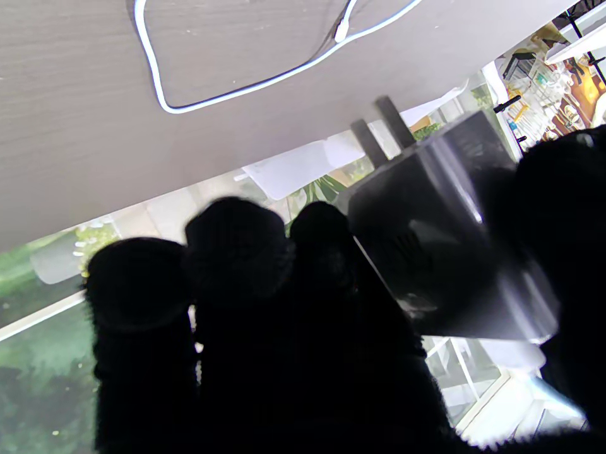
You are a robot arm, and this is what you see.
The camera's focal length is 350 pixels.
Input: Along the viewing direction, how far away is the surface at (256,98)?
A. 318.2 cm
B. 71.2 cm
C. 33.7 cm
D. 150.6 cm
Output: C
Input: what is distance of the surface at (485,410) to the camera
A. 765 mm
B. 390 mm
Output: A
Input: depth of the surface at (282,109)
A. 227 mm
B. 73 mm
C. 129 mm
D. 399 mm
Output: D
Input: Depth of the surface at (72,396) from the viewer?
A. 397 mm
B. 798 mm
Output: A
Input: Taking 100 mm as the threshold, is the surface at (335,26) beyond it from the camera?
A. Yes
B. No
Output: A
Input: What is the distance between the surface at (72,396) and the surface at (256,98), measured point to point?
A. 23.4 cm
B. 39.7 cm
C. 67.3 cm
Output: B
